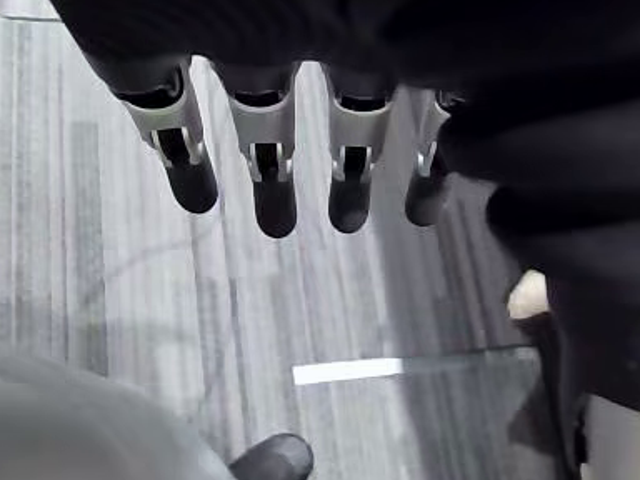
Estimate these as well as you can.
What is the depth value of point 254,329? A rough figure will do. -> around 61 cm
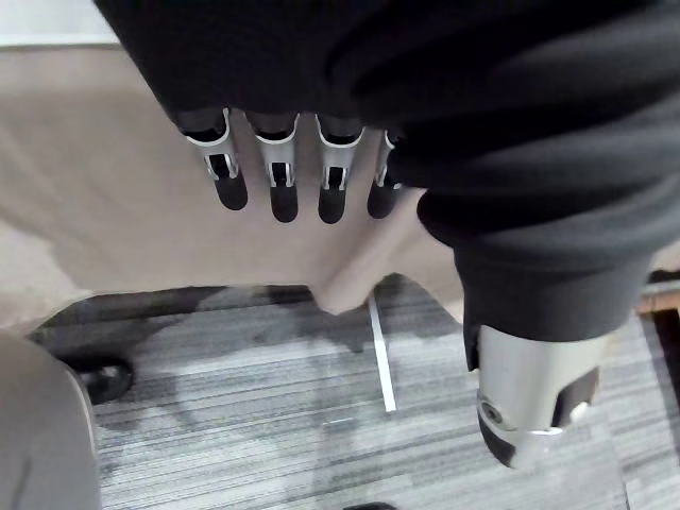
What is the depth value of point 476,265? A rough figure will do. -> around 6 cm
